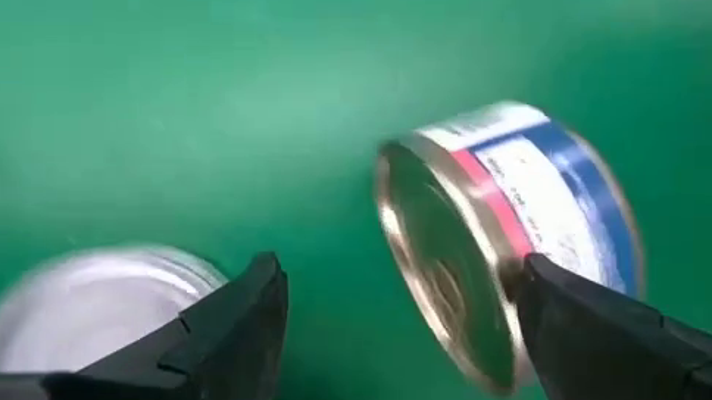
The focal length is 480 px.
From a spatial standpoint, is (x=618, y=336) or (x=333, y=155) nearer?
(x=618, y=336)

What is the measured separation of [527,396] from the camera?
0.682ft

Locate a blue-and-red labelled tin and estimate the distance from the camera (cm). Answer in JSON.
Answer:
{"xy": [506, 259], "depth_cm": 10.7}

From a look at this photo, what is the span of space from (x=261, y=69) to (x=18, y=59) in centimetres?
9.0

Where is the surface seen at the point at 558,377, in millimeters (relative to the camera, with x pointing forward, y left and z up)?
(86, -37, -32)

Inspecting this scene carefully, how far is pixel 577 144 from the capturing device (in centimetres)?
12.2

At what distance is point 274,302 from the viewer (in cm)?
9.0

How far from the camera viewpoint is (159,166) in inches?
7.34

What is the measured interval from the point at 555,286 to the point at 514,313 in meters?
0.023

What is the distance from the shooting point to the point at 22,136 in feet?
0.584

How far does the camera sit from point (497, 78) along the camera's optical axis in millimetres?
203

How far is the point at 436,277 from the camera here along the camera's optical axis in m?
0.140

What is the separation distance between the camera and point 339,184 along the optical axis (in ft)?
0.642

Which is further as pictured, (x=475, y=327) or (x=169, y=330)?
(x=475, y=327)

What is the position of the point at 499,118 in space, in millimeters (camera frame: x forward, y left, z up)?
(128, -38, 22)

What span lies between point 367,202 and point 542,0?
0.116 m

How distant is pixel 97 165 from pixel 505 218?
15.4cm

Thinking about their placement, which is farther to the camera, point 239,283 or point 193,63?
point 193,63
